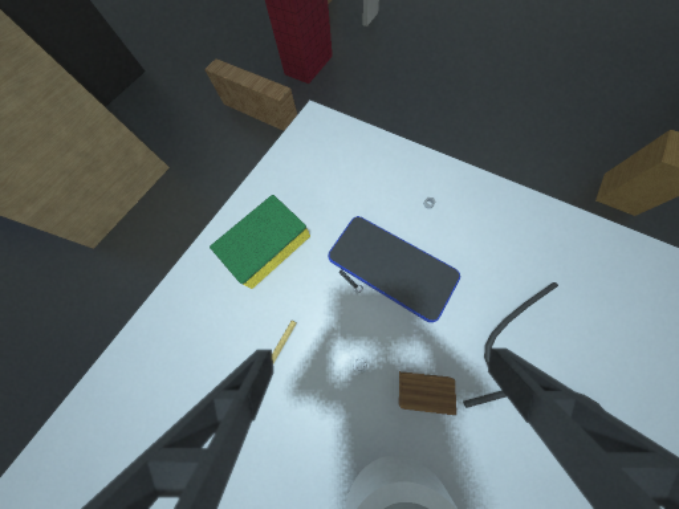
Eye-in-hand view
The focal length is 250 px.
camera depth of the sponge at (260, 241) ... 28.7 centimeters.
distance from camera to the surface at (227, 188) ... 136.5 centimeters.
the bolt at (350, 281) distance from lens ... 29.1 centimeters.
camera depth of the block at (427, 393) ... 23.9 centimeters.
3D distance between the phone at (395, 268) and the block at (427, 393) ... 12.9 centimeters.
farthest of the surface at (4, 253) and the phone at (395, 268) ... The surface at (4, 253).
